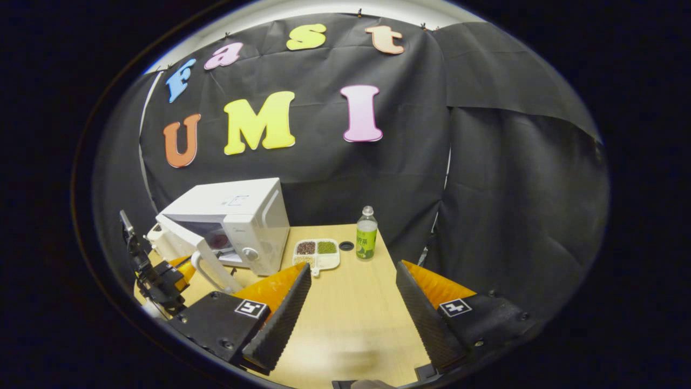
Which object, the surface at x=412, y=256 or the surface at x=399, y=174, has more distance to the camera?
The surface at x=412, y=256.

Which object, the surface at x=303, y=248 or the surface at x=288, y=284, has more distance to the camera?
The surface at x=303, y=248.

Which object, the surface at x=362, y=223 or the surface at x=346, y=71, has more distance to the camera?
The surface at x=346, y=71.

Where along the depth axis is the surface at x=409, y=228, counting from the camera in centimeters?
Roughly 96.2 centimetres.

